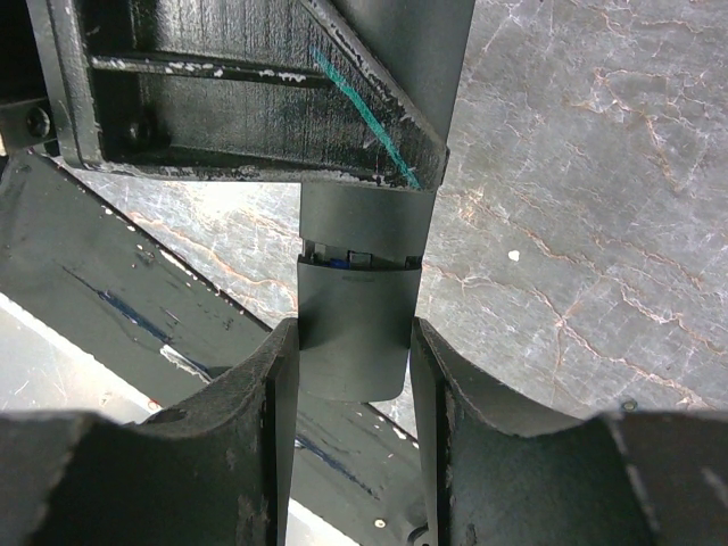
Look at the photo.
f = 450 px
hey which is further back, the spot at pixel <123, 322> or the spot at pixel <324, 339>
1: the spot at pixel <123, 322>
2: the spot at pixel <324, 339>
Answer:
1
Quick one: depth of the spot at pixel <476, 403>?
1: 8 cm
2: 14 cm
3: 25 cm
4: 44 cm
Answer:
1
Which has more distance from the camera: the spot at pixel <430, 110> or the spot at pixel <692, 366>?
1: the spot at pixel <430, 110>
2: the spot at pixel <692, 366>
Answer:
2
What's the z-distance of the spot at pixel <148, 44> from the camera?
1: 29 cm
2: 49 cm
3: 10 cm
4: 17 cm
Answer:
3
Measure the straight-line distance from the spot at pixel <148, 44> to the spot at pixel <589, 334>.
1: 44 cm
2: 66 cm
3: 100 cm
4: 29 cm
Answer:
4
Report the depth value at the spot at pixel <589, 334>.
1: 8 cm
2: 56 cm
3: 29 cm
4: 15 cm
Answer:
3
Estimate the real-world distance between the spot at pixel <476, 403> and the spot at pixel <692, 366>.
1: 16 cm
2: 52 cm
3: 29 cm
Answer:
3
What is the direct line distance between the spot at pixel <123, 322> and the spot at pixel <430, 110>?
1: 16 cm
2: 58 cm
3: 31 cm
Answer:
3
